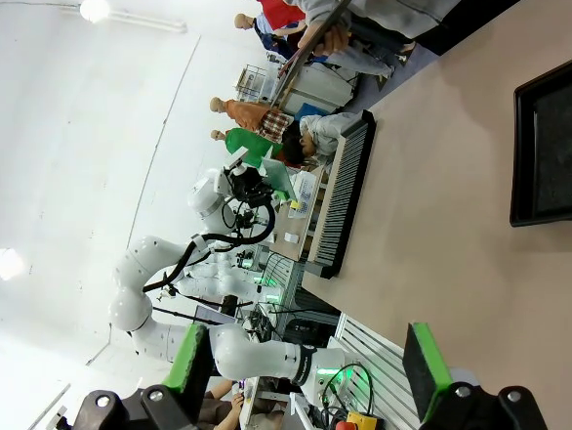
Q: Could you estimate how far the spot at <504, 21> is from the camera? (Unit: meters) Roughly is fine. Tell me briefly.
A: The distance from the camera to the spot at <504, 21> is 0.46 meters.
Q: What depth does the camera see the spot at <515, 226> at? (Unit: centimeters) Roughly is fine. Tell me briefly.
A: The distance from the camera to the spot at <515, 226> is 34 centimeters.
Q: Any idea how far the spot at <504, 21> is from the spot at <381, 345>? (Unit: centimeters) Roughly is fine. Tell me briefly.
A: The distance from the spot at <504, 21> to the spot at <381, 345> is 81 centimeters.
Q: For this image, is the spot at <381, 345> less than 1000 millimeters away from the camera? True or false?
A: true
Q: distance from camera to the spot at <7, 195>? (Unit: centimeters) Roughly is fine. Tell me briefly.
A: Relative to the camera, the spot at <7, 195> sits at a depth of 449 centimeters.
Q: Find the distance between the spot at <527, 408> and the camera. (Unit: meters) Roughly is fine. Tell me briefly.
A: The spot at <527, 408> has a depth from the camera of 0.07 meters.
